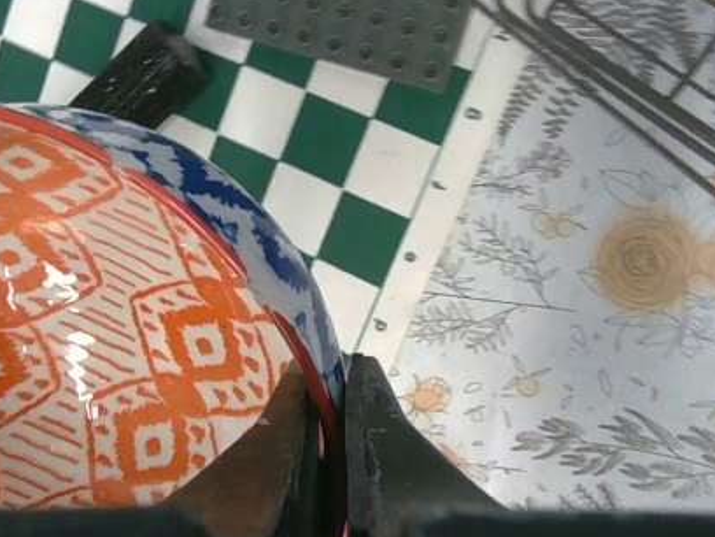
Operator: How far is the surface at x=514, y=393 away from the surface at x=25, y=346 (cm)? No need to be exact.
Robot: I get 24cm.
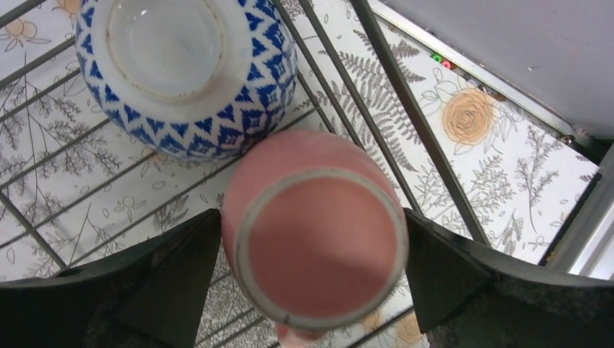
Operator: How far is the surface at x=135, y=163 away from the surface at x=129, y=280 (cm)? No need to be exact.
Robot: I get 16cm.
